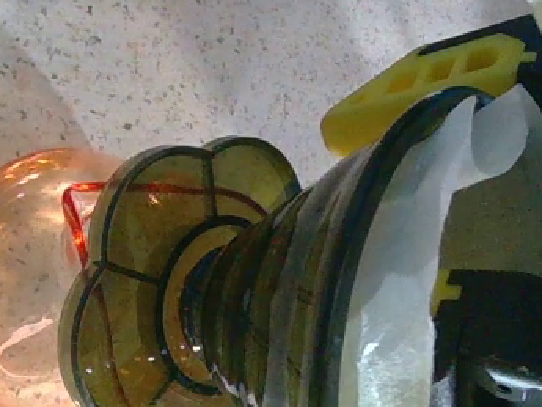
Farther one, point (283, 366) or point (212, 87)? Use a full sentence.

Between point (283, 366) and point (212, 87), the greater distance from the camera belongs to point (212, 87).

Which has the larger depth value, the white coffee filter located at (409, 311) or point (267, 69)? Use a full sentence.

Looking at the white coffee filter located at (409, 311) and point (267, 69), the one further back is point (267, 69).

which of point (87, 58) and point (291, 324) does the camera see from farther away
Use a full sentence.

For point (87, 58) versus point (291, 324), the deeper object is point (87, 58).

For this image, determine the depth of point (388, 404). Round it. Use a full sentence.

The camera is separated from point (388, 404) by 3 in.

